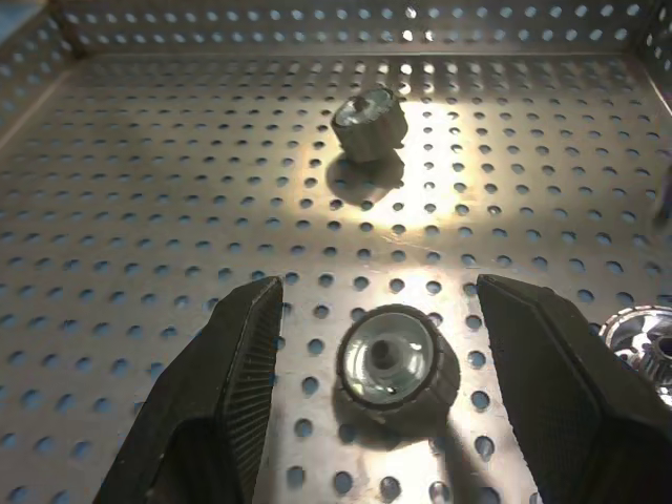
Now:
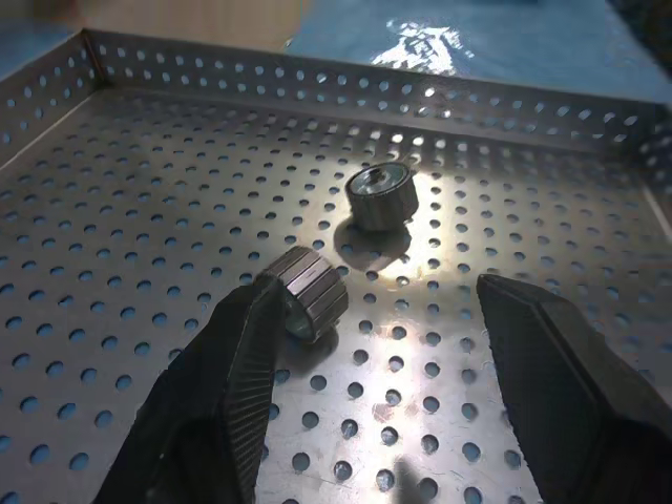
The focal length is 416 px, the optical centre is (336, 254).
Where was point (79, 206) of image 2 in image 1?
[72, 176]
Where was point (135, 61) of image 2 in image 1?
[108, 26]
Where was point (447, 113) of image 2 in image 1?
[431, 34]
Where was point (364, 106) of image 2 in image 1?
[346, 40]
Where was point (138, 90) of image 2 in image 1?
[114, 56]
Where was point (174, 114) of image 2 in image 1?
[155, 76]
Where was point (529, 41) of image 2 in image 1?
out of view
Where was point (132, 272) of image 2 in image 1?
[131, 231]
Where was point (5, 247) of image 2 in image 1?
[7, 223]
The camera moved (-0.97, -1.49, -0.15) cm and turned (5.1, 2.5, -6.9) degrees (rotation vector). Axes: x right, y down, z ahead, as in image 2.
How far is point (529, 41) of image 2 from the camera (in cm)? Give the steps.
Match in image 1: out of view, so can't triangulate
Depth by eye ~ 40.5 cm
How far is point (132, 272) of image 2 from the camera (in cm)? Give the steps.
Match in image 1: (131, 231)
Lens distortion: small
Without the rotation = (131, 231) rotated by (-5.1, -2.5, 6.9) degrees = (111, 242)
Parallax in y = 242 - 272 = -30 px
Pixels from centre = 242 - 254 = -12 px
Depth = (focal length * move down - pixels from centre * move ahead) / parallax = (416 * (-1.49) - (-12) * (-0.15)) / (-30) = (-619.84 - 1.8) / (-30) = -621.64 / (-30) = 20.7 cm
